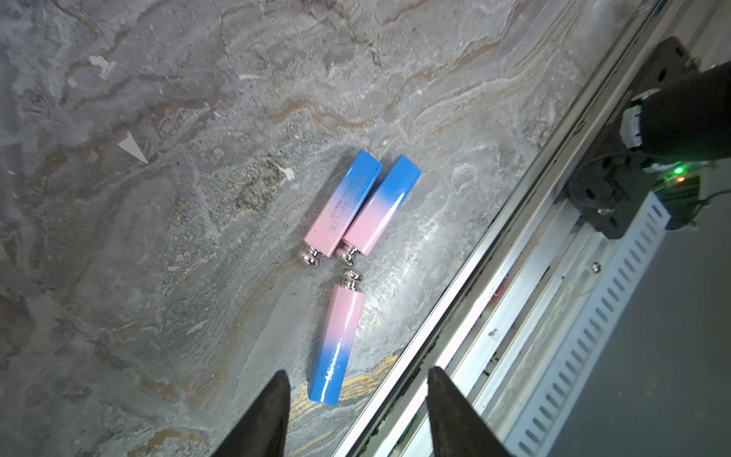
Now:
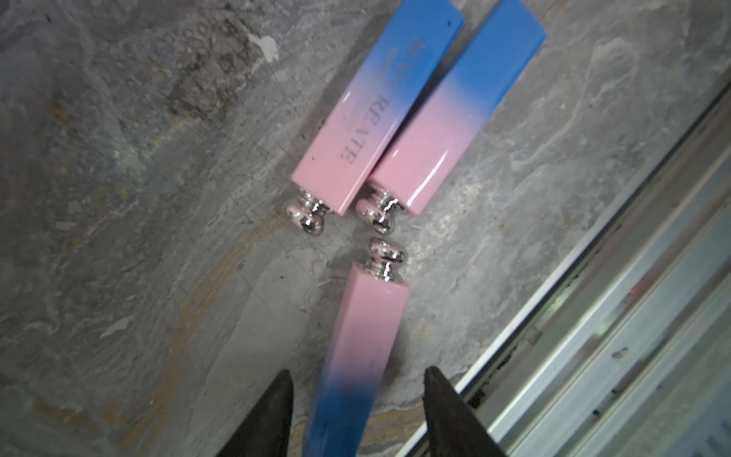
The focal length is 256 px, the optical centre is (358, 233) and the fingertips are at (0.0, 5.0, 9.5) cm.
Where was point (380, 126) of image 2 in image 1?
[346, 214]
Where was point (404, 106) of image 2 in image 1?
[359, 202]
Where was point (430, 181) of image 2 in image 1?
[373, 238]
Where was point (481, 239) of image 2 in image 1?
[405, 267]
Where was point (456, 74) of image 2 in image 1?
[382, 188]
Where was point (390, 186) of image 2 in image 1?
[352, 242]
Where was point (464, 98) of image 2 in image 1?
[387, 199]
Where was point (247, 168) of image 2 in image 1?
[276, 233]
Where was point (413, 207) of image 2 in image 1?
[365, 252]
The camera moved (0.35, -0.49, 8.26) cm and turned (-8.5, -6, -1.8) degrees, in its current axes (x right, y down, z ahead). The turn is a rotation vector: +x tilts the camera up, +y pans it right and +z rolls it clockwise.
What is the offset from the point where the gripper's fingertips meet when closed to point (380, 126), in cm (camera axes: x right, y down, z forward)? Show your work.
In image 1: (346, 214)
Lens distortion: small
Corrected for the turn = (346, 214) rotated by (8.5, 6, 1.8) degrees = (374, 175)
Shift in y = 175 - 126 = 49 px
Pixels from centre = 175 - 233 = -58 px
Depth = (focal length × move down - pixels from centre × move ahead) / shift = (256 × (-0.49) - (-58) × 8.26) / 49 = (-125.44 - (-479.08)) / 49 = 353.64 / 49 = 7.2 cm
Right of the camera ≈ 0.6 cm
Down from the camera ≈ -2.8 cm
Offset = (right, down, depth) - fingertips = (0.6, -2.8, 7.2) - (0.0, 5.0, 9.5) = (0.6, -7.8, -2.3) cm
Between the fingers? no
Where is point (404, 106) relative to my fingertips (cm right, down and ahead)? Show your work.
In image 1: (359, 202)
Lens distortion: small
Corrected for the turn = (359, 202) rotated by (8.5, 6, 1.8) degrees = (388, 163)
Shift in y = 163 - 106 = 57 px
Pixels from centre = 163 - 233 = -70 px
Depth = (focal length × move down - pixels from centre × move ahead) / shift = (256 × (-0.49) - (-70) × 8.26) / 57 = (-125.44 - (-578.2)) / 57 = 452.76 / 57 = 7.9 cm
Right of the camera ≈ 1.4 cm
Down from the camera ≈ -3.7 cm
Offset = (right, down, depth) - fingertips = (1.4, -3.7, 7.9) - (0.0, 5.0, 9.5) = (1.4, -8.7, -1.6) cm
Between the fingers? no
